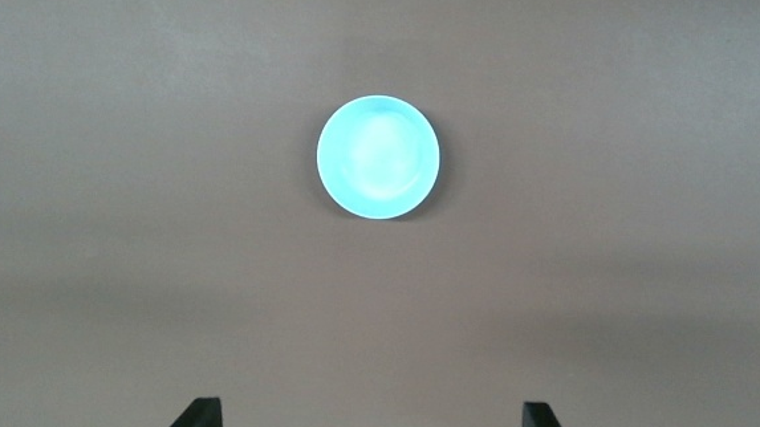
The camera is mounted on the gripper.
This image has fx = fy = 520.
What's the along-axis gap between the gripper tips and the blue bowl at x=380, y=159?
38.9 centimetres

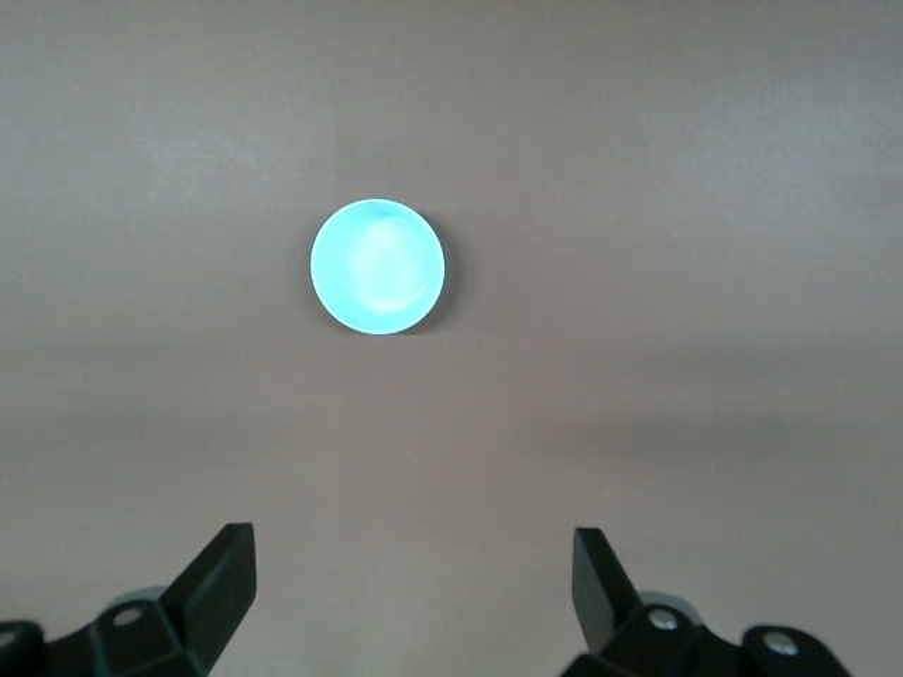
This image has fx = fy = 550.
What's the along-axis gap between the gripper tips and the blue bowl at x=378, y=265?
37.5 centimetres

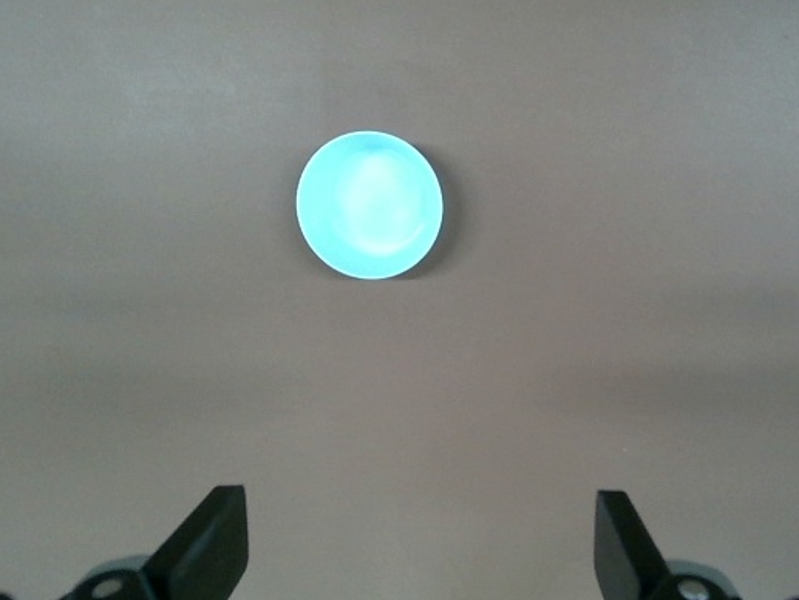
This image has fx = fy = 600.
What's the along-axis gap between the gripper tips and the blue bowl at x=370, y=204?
37.5 centimetres

